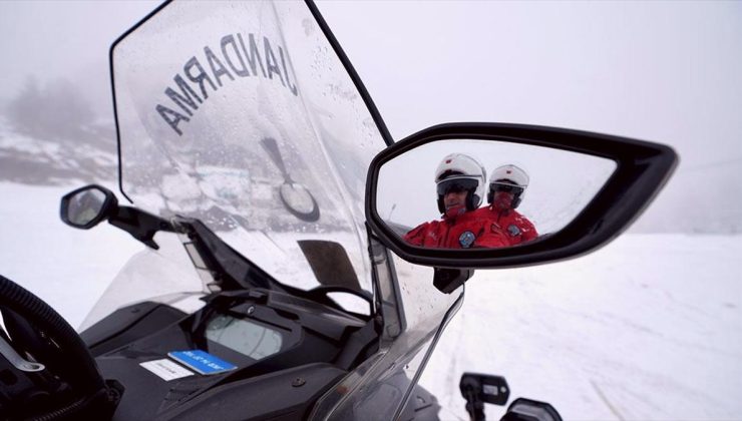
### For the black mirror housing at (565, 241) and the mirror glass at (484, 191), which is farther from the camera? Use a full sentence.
Out of the black mirror housing at (565, 241) and the mirror glass at (484, 191), the one further from the camera is the mirror glass.

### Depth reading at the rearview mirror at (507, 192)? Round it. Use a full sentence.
From the lens, the rearview mirror at (507, 192) is about 14 in away.

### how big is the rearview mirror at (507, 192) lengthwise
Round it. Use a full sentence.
The span of the rearview mirror at (507, 192) along its longest direction is 9 in.

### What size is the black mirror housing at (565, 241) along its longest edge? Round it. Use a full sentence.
At full length, the black mirror housing at (565, 241) measures close to 8 in.

